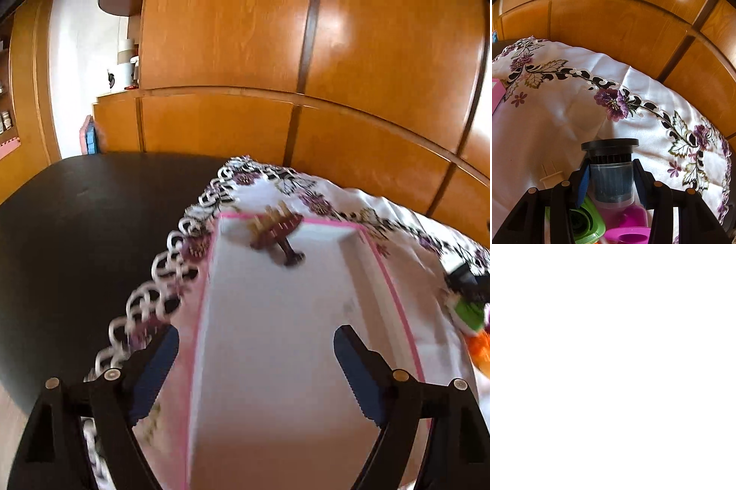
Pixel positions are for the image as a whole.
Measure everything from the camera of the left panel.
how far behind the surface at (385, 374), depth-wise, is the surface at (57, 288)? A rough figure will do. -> 16 cm.
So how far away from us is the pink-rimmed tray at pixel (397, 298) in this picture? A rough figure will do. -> 20 cm.
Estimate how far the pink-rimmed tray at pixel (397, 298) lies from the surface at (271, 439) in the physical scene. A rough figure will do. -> 18 cm.
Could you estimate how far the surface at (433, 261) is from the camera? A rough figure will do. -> 29 cm.
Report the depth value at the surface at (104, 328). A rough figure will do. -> 19 cm.
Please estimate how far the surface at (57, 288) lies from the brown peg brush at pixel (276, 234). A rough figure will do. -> 28 cm.
